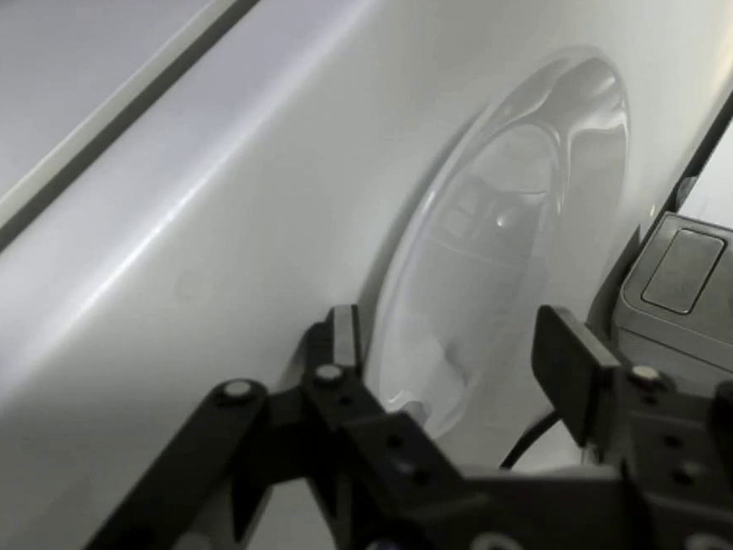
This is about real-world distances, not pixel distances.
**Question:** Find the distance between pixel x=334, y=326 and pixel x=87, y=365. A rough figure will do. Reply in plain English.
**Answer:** The direct distance between pixel x=334, y=326 and pixel x=87, y=365 works out to 6cm.

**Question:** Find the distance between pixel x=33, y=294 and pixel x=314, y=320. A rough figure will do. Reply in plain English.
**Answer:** The direct distance between pixel x=33, y=294 and pixel x=314, y=320 works out to 7cm.

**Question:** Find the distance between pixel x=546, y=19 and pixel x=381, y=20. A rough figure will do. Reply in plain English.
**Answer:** The direct distance between pixel x=546, y=19 and pixel x=381, y=20 works out to 9cm.

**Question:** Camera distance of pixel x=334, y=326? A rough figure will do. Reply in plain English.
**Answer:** Looking through the camera, pixel x=334, y=326 is about 15cm away.

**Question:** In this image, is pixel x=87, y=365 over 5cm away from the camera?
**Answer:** Yes.

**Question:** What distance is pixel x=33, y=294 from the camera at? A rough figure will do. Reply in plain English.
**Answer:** The z-distance from the camera to pixel x=33, y=294 is 11cm.

